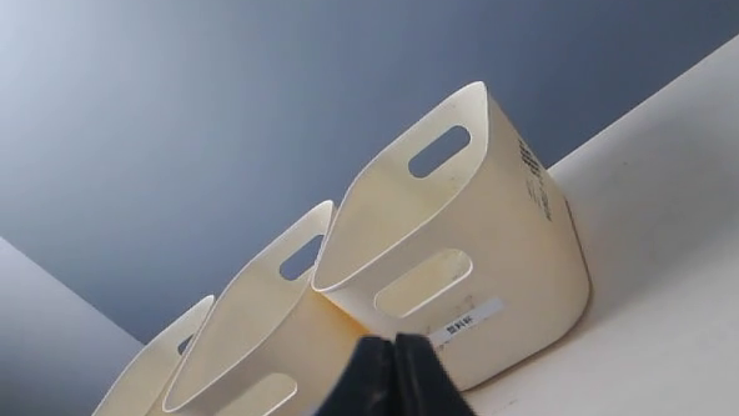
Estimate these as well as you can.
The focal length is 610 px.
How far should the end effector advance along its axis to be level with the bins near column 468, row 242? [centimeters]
Approximately 27.6 cm
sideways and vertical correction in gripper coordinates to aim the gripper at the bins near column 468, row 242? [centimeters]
5.1 cm to the right; 8.8 cm down
